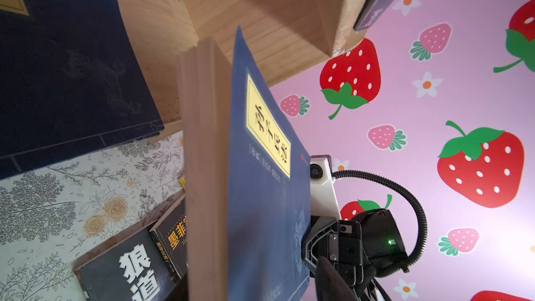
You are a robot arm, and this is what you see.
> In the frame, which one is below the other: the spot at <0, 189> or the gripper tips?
The gripper tips.
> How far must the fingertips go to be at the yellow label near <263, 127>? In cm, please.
6.0 cm.
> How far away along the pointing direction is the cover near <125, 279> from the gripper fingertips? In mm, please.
145 mm.
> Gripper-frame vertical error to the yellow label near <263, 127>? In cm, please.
Up 5.1 cm.
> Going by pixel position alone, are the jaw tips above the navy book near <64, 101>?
No.
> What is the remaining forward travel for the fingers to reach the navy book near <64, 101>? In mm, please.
82 mm.
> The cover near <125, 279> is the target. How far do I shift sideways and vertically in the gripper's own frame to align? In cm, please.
Left 22.1 cm and down 24.0 cm.
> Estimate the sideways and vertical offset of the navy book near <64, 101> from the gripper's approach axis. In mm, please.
Left 140 mm and up 50 mm.
